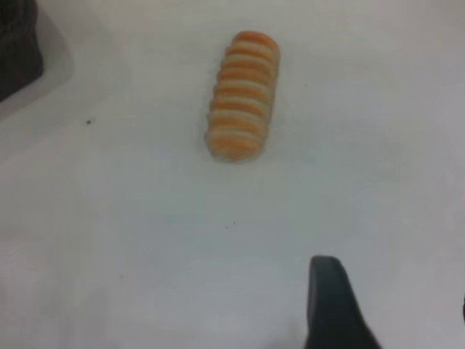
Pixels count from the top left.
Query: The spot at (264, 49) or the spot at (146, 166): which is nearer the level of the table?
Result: spot at (146, 166)
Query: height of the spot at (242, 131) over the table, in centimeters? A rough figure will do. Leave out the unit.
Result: 4
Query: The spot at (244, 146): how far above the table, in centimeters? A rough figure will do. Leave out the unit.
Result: 4
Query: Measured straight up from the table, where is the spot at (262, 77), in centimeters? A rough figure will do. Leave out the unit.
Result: 4
